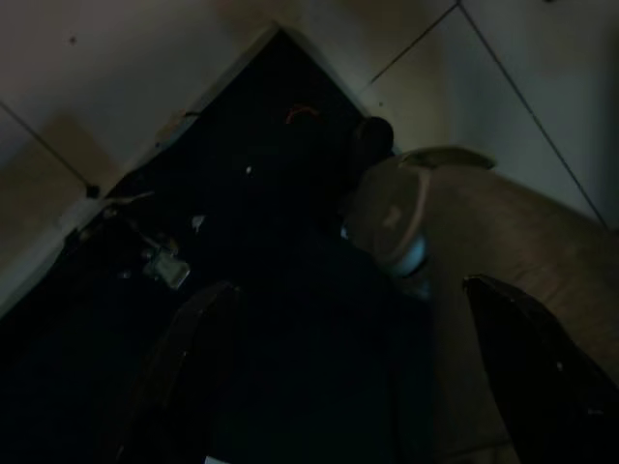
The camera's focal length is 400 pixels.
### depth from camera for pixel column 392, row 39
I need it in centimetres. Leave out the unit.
55.4

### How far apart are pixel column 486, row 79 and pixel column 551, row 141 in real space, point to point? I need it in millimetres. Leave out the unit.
168

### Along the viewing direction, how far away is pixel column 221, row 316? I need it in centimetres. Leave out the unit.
9.6

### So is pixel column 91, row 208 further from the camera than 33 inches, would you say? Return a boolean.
False

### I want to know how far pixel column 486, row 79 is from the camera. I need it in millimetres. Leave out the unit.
605

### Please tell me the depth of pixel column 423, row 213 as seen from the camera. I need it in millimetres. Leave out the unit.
251

